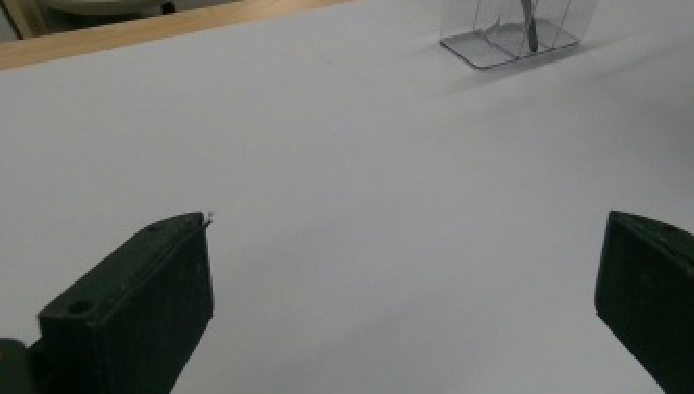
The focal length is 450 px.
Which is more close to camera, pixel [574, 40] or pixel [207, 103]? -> pixel [207, 103]
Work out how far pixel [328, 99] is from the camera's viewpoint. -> about 0.333 m
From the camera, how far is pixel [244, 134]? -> about 0.301 m
